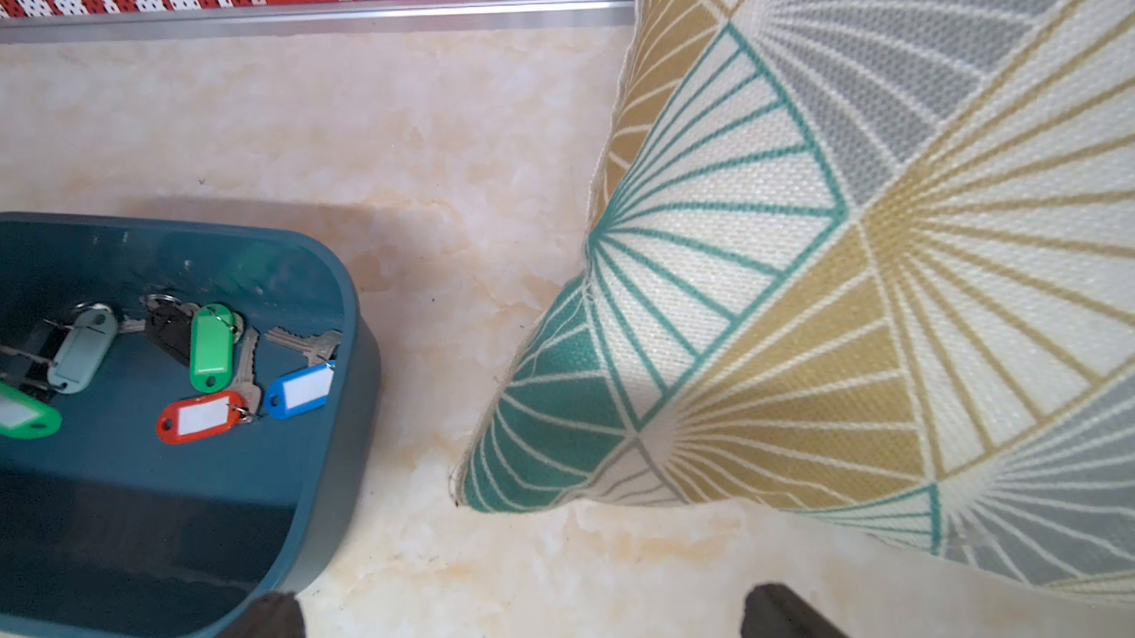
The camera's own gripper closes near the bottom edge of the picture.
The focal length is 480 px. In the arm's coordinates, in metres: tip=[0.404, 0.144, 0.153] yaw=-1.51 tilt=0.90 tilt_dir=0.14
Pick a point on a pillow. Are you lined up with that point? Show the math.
Pillow: pixel (866, 328)
Going straight down, the gripper lands at: (546, 610)
Offset right in the picture ≈ 0.086 m
Offset up in the picture ≈ 0.064 m
Picture right, in the arm's axes = (cos(yaw), sin(yaw)) = (cos(-1.51), sin(-1.51)) = (0.061, -0.998)
Picture up, in the arm's axes = (-sin(yaw), cos(yaw)) = (0.998, 0.061)
Move = offset right * picture right + offset up * picture up = 0.086 * (0.061, -0.998) + 0.064 * (0.998, 0.061) = (0.069, -0.082) m
Goal = tip + move = (0.404, 0.144) + (0.069, -0.082) = (0.473, 0.062) m
Length of the move = sqrt(0.069^2 + (-0.082)^2) = 0.107 m
Lined up (within 0.02 m)? 0.107 >= 0.02, so no
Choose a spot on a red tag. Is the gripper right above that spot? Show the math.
Red tag: pixel (203, 417)
Going straight down, the gripper lands at: (546, 610)
Offset right in the picture ≈ -0.185 m
Offset up in the picture ≈ 0.085 m
Picture right, in the arm's axes = (cos(yaw), sin(yaw)) = (cos(-1.51), sin(-1.51)) = (0.061, -0.998)
Picture up, in the arm's axes = (-sin(yaw), cos(yaw)) = (0.998, 0.061)
Move = offset right * picture right + offset up * picture up = -0.185 * (0.061, -0.998) + 0.085 * (0.998, 0.061) = (0.074, 0.190) m
Goal = tip + move = (0.404, 0.144) + (0.074, 0.190) = (0.478, 0.334) m
Length of the move = sqrt(0.074^2 + 0.190^2) = 0.204 m
Lined up (within 0.02 m)? 0.204 >= 0.02, so no
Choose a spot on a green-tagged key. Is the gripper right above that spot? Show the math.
Green-tagged key: pixel (212, 324)
Going straight down, the gripper lands at: (546, 610)
Offset right in the picture ≈ -0.188 m
Offset up in the picture ≈ 0.134 m
Picture right, in the arm's axes = (cos(yaw), sin(yaw)) = (cos(-1.51), sin(-1.51)) = (0.061, -0.998)
Picture up, in the arm's axes = (-sin(yaw), cos(yaw)) = (0.998, 0.061)
Move = offset right * picture right + offset up * picture up = -0.188 * (0.061, -0.998) + 0.134 * (0.998, 0.061) = (0.122, 0.196) m
Goal = tip + move = (0.404, 0.144) + (0.122, 0.196) = (0.526, 0.340) m
Length of the move = sqrt(0.122^2 + 0.196^2) = 0.231 m
Lined up (within 0.02 m)? 0.231 >= 0.02, so no
